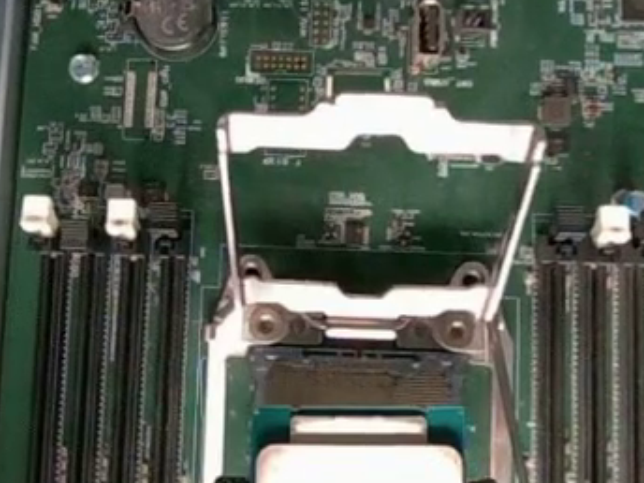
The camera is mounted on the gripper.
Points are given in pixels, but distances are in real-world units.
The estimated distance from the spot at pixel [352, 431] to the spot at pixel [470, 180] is 72 millimetres.
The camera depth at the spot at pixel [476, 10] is 188 millimetres.
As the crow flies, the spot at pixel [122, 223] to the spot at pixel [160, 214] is 9 millimetres.
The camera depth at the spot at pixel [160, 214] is 175 millimetres.
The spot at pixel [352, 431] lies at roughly 156 millimetres from the camera.
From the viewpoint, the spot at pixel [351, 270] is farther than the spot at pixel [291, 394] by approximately 27 millimetres.
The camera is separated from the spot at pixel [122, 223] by 173 millimetres.
